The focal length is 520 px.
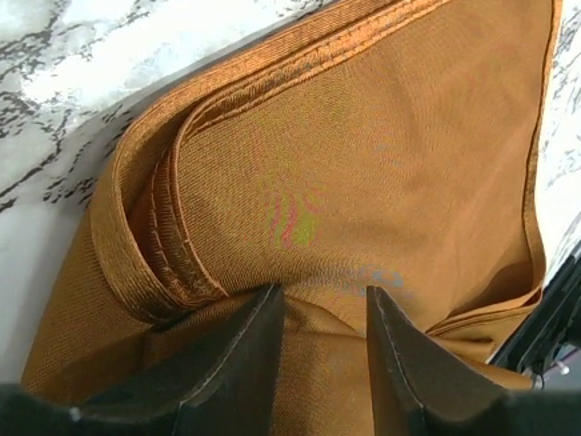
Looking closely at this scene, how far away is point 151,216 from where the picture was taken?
11.6cm

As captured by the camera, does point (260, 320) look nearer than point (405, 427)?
No

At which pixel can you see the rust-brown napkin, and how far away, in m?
(367, 144), 0.157 m

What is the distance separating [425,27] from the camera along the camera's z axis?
0.519 feet

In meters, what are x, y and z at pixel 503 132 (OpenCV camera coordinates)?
(0.092, -0.037, 0.218)

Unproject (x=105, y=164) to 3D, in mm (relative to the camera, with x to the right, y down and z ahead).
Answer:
(-36, -10, 106)

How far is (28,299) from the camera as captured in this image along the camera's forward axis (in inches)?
4.15

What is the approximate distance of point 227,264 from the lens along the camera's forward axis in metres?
0.136

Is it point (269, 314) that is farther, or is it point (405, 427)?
point (269, 314)

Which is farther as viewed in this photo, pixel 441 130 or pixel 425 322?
pixel 425 322

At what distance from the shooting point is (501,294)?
29.0 cm

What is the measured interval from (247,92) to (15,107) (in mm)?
48

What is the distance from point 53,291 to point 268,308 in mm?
47

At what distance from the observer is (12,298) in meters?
0.103

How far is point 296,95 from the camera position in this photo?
13.2 cm

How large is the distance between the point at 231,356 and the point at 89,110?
5.2cm

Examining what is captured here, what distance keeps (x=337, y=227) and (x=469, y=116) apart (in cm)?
7.6

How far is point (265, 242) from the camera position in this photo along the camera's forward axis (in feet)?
0.467
